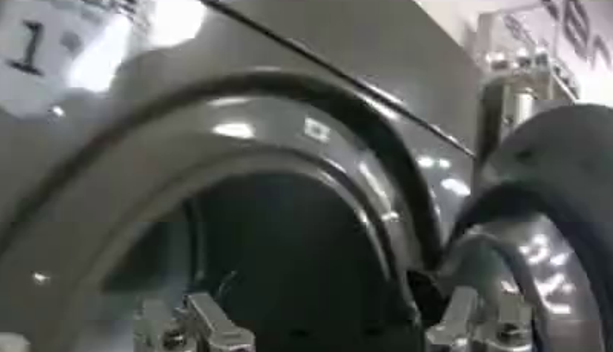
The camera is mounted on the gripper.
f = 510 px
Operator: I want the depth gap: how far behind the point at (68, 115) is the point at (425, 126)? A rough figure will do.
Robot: Something like 32 centimetres.
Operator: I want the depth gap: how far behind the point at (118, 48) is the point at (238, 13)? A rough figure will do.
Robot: Something like 8 centimetres.
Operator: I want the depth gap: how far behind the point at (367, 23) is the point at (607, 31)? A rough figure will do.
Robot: Something like 397 centimetres.
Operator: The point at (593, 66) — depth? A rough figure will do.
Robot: Approximately 418 centimetres.
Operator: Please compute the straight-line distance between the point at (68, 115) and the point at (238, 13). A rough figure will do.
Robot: About 17 centimetres.
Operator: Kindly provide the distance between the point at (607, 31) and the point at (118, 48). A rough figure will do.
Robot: Looks like 520 centimetres.
